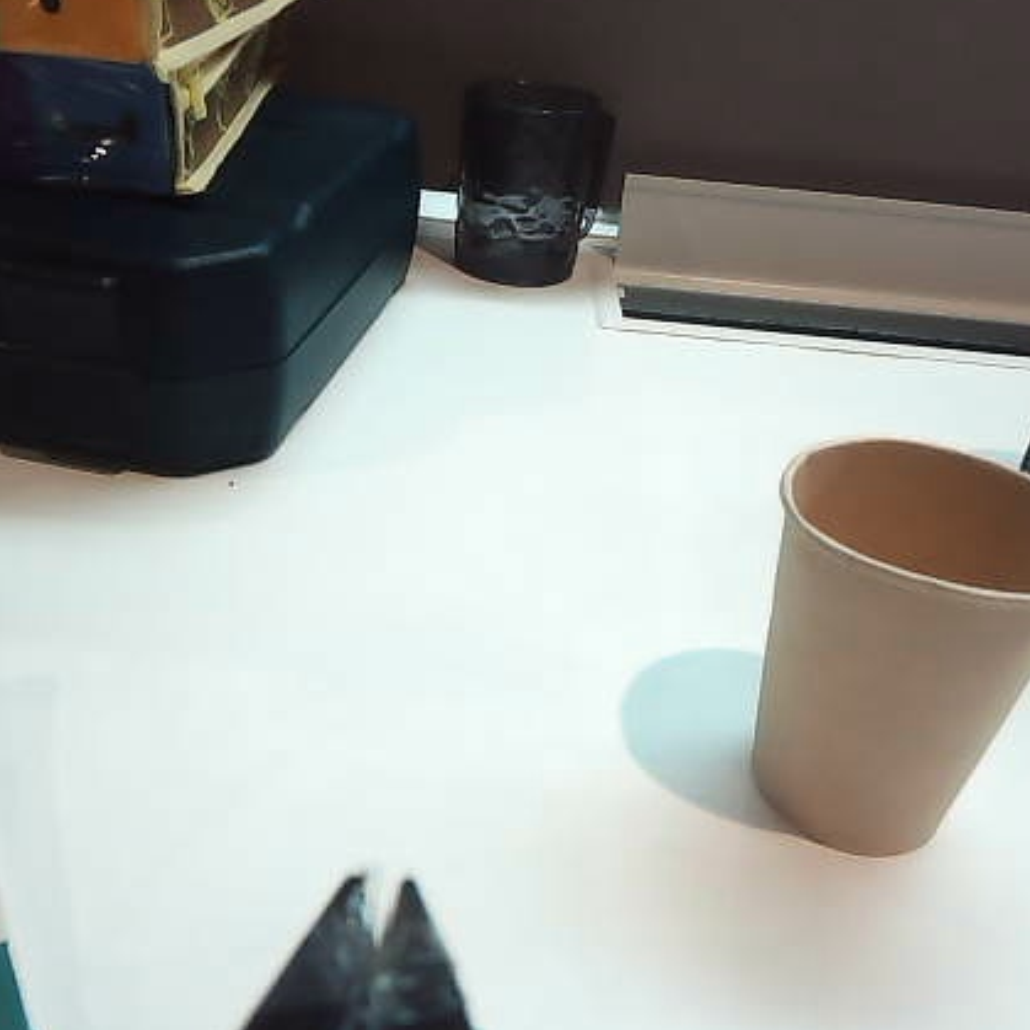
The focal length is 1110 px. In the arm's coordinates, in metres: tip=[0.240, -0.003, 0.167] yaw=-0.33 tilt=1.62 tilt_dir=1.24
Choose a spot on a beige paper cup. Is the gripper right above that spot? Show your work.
Beige paper cup: at (920, 635)
Going straight down, the gripper lands: below the picture
Gap right in the picture ≈ 0.111 m
Gap up in the picture ≈ 0.144 m
Picture right, in the arm's axes = (cos(yaw), sin(yaw)) = (cos(-0.33), sin(-0.33)) = (0.946, -0.324)
Picture up, in the arm's axes = (-sin(yaw), cos(yaw)) = (0.324, 0.946)
Move = gap right × picture right + gap up × picture up = 0.111 × (0.946, -0.324) + 0.144 × (0.324, 0.946) = (0.152, 0.100) m
Goal = tip + move = (0.240, -0.003) + (0.152, 0.100) = (0.392, 0.097) m
Length of the move = √(0.152² + 0.100²) = 0.182 m
Lined up (within 0.02 m)? 0.182 ≥ 0.02, so no
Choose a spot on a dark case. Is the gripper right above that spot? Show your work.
Dark case: at (50, 291)
Going straight down, the gripper lands: below the picture
Gap right in the picture ≈ -0.142 m
Gap up in the picture ≈ 0.312 m
Picture right, in the arm's axes = (cos(yaw), sin(yaw)) = (cos(-0.33), sin(-0.33)) = (0.946, -0.324)
Picture up, in the arm's axes = (-sin(yaw), cos(yaw)) = (0.324, 0.946)
Move = gap right × picture right + gap up × picture up = -0.142 × (0.946, -0.324) + 0.312 × (0.324, 0.946) = (-0.033, 0.341) m
Goal = tip + move = (0.240, -0.003) + (-0.033, 0.341) = (0.207, 0.338) m
Length of the move = √((-0.033)² + 0.341²) = 0.343 m
Lined up (within 0.02 m)? 0.343 ≥ 0.02, so no
